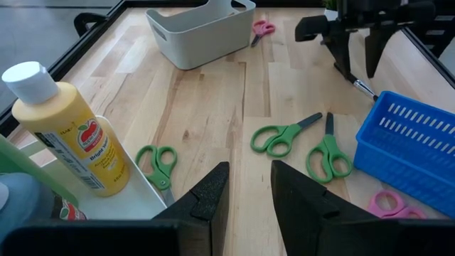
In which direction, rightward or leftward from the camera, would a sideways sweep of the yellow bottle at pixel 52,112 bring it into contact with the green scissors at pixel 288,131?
rightward
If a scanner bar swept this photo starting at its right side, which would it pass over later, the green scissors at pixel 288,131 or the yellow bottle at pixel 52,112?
the yellow bottle
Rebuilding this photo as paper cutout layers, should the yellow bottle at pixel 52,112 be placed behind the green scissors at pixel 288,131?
no
